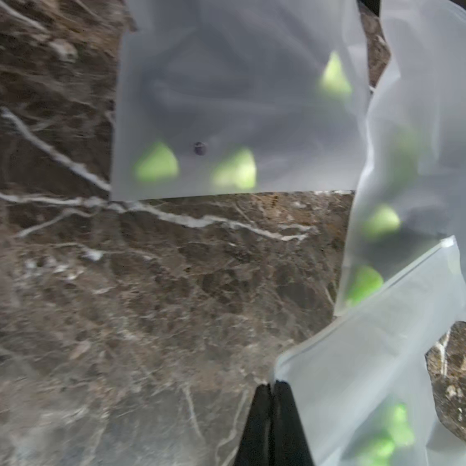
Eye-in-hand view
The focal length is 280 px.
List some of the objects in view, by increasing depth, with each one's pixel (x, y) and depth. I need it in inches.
- green object: [160, 163], 7.0 in
- green object: [238, 170], 7.8 in
- green object: [334, 81], 9.0 in
- green object: [402, 169], 9.7 in
- green object: [384, 220], 9.8 in

